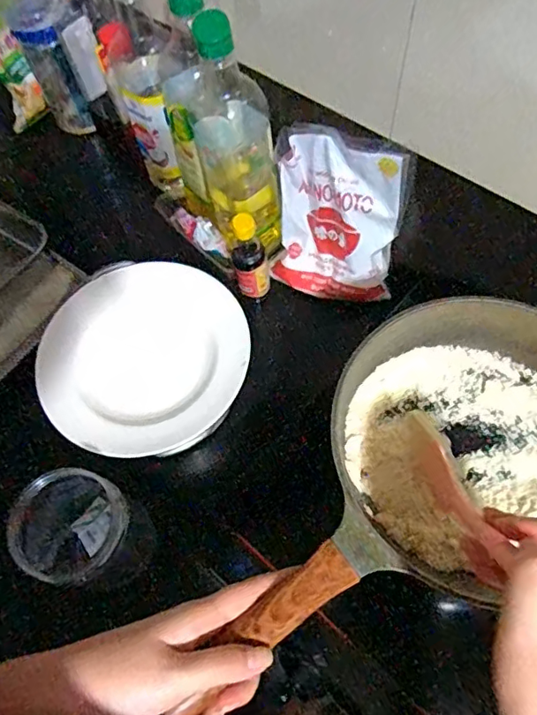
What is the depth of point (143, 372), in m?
0.536
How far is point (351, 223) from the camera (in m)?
0.590
